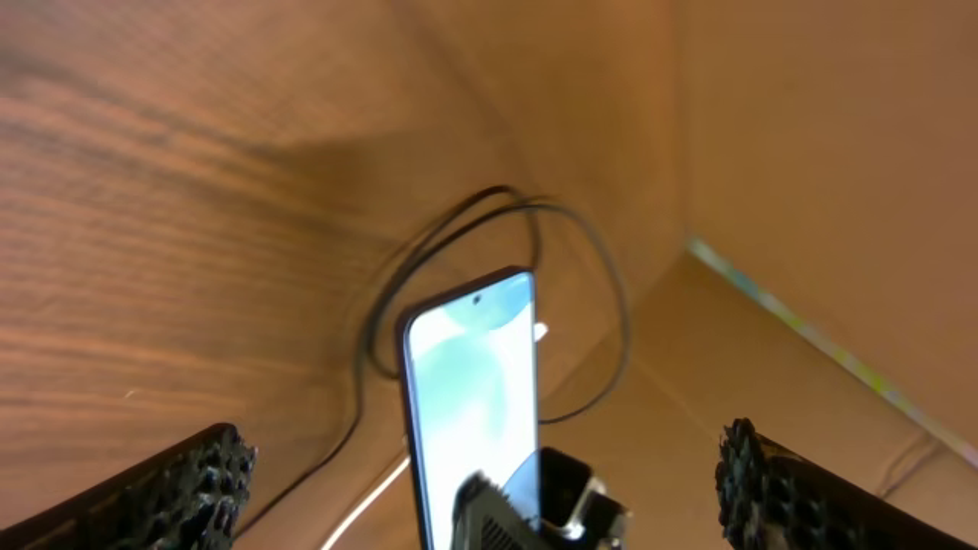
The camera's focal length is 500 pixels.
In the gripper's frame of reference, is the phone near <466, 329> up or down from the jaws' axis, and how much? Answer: Down 1.4 inches.
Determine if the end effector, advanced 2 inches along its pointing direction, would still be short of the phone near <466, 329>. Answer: Yes.
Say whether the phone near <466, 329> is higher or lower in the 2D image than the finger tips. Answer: Higher.
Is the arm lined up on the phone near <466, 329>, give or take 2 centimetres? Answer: No.
